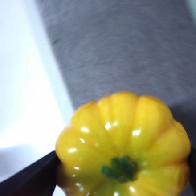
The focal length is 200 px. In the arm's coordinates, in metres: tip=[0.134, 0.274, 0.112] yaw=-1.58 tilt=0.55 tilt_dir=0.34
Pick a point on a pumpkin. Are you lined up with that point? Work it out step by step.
Pumpkin: at (123, 156)
Where the gripper would land: (124, 154)
Error right in the image: about 0.003 m
Error up in the image: about 0.001 m
Image right, in the arm's axes = (cos(yaw), sin(yaw)) = (cos(-1.58), sin(-1.58)) = (-0.009, -1.000)
Image up, in the arm's axes = (-sin(yaw), cos(yaw)) = (1.000, -0.009)
Move = error right * image right + error up * image up = 0.003 * (-0.009, -1.000) + 0.001 * (1.000, -0.009) = (0.001, -0.003) m
Goal = tip + move = (0.134, 0.274) + (0.001, -0.003) = (0.135, 0.271) m
Length of the move = sqrt(0.001^2 + (-0.003)^2) = 0.003 m
Lined up (within 0.02 m)? 0.003 < 0.02, so yes
